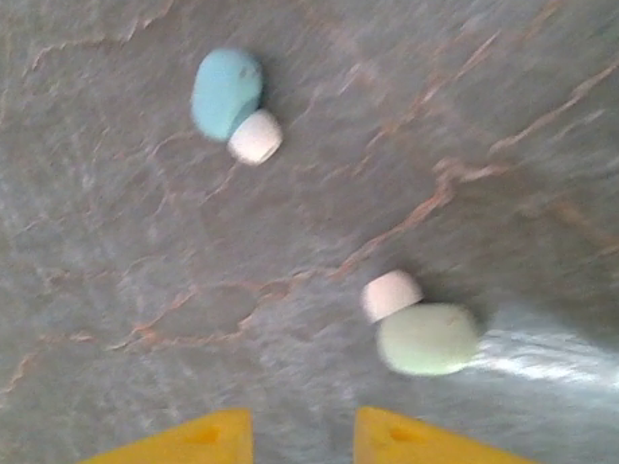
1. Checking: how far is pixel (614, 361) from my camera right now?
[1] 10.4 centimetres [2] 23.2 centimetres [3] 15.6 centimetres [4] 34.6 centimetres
[1]
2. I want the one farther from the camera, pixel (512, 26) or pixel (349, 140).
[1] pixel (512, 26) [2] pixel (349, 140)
[2]
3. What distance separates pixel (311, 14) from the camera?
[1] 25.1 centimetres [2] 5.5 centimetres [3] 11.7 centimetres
[3]
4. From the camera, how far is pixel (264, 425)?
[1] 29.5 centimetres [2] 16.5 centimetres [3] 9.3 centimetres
[2]
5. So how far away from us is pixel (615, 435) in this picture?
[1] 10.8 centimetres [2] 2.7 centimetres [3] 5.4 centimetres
[1]
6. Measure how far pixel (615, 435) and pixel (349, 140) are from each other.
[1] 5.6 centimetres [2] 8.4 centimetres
[2]
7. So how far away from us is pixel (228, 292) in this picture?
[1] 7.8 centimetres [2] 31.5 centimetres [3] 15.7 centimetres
[3]
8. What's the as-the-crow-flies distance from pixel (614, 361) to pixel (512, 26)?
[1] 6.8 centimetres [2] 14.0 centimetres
[1]
